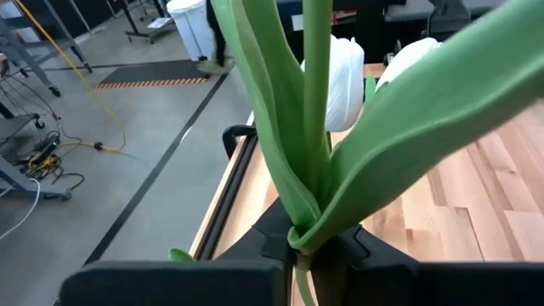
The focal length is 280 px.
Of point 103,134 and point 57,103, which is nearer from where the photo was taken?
point 103,134

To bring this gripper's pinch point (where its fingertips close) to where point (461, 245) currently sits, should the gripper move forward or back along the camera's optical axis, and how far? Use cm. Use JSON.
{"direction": "forward", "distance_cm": 24.5}

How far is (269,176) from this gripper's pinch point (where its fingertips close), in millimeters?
395

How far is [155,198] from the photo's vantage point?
1.680 m

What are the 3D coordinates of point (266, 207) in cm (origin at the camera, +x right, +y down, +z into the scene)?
(-1.3, 8.6, 45.3)

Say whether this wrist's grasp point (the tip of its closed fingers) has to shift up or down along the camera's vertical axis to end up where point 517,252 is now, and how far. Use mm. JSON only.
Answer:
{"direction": "down", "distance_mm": 101}

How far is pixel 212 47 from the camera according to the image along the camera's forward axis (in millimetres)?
2954

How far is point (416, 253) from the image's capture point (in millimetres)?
357

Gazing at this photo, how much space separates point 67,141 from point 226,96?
4.615ft

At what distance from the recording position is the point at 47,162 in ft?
6.977

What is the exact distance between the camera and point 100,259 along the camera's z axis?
1.428 meters

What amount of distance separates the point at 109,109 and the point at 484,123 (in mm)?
3059

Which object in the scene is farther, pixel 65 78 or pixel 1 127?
pixel 65 78

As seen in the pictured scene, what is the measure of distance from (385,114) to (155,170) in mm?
1985

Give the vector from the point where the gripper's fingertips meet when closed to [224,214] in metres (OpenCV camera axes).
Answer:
(-0.090, 0.076, 0.334)

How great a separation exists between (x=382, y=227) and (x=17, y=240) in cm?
211.5

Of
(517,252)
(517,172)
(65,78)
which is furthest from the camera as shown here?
(65,78)

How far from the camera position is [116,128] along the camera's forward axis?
2338 millimetres

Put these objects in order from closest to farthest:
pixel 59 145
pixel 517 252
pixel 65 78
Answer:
pixel 517 252, pixel 59 145, pixel 65 78

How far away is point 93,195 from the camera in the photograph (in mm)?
1785

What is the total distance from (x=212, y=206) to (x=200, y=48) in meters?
2.877

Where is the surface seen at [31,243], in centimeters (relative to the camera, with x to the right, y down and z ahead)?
(-141.6, 51.2, 158.4)

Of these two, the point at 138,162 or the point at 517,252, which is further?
the point at 138,162

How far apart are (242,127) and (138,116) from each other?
85.96 inches

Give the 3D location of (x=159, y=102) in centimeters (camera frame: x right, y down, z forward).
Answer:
(-106.7, -49.3, 254.3)

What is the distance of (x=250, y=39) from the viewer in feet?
0.246

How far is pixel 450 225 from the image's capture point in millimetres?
377
